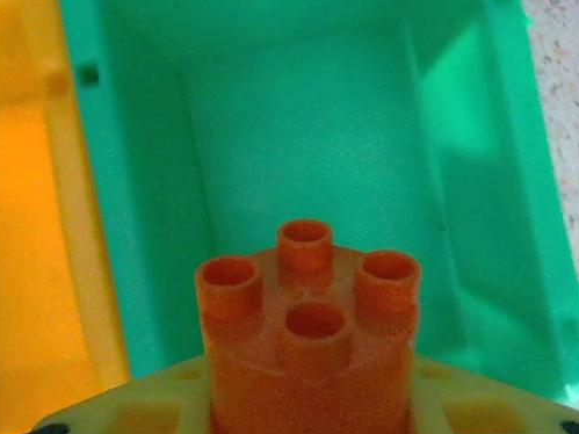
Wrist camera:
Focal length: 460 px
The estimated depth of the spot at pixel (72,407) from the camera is 69 mm.
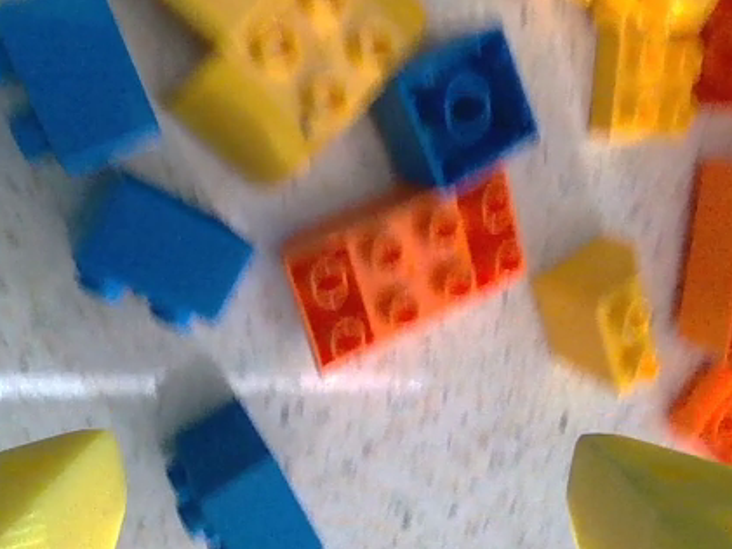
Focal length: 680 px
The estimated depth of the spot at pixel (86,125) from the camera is 118 mm.
